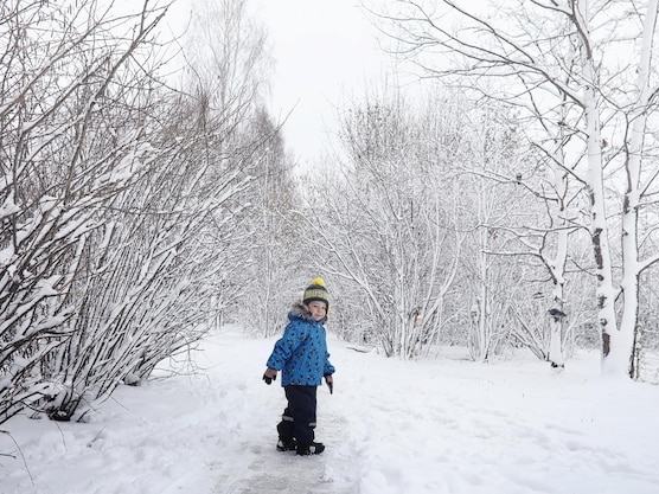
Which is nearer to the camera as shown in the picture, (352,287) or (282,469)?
(282,469)

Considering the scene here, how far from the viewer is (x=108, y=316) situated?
362 cm

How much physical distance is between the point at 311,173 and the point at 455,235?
522 cm

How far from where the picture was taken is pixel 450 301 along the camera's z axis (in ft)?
48.1

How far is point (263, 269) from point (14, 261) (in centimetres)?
1678

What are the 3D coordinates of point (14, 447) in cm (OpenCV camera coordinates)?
(-200, 128, 291)

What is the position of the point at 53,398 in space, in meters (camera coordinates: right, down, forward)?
(-2.13, 1.17, 3.52)

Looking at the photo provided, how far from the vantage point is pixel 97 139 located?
3672 mm

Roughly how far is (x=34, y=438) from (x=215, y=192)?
240 cm

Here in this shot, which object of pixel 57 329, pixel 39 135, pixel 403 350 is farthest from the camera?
pixel 403 350

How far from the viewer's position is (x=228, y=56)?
52.9 ft

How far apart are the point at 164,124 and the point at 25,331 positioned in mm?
1815

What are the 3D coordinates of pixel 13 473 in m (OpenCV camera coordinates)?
(-1.78, 1.28, 2.58)

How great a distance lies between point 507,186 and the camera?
11957 mm

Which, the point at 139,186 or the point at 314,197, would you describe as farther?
the point at 314,197

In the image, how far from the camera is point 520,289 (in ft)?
44.5

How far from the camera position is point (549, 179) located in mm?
9775

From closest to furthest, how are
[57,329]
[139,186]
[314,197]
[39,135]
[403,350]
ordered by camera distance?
[39,135], [57,329], [139,186], [403,350], [314,197]

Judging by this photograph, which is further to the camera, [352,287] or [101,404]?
[352,287]

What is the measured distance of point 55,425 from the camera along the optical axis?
3371 mm

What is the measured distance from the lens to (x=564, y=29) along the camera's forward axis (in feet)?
26.7

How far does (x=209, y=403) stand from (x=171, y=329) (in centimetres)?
99

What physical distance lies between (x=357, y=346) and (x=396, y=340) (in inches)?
213
